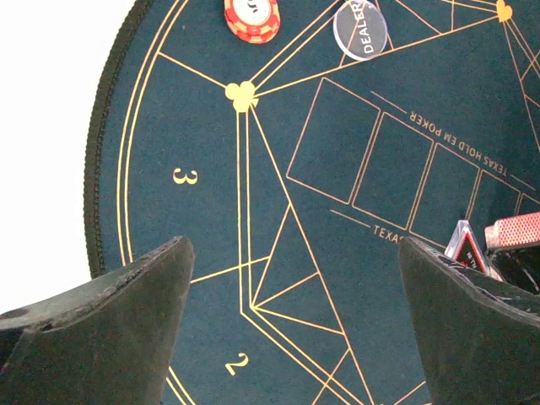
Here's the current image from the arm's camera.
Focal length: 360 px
[request] is point (434, 28) behind point (12, 207) depth-wise
Answer yes or no.
[reply] yes
[request] is point (204, 24) behind point (423, 202) depth-wise
Answer yes or no.
[reply] no
[request] is point (510, 315) behind point (317, 142) depth-wise
Answer yes or no.
[reply] no
[request] How far is it from point (204, 24) over to point (423, 202)? Round it.
[reply] 23 centimetres
[request] Taking depth into account, what's the distance between point (317, 142) and point (434, 28)? Round it.
[reply] 17 centimetres
[request] Need depth of point (349, 369) from the camera. Round it.
[reply] 30 centimetres
[request] Could you tell me how far apart point (12, 207) and point (349, 369) really are? Round it.
[reply] 27 centimetres
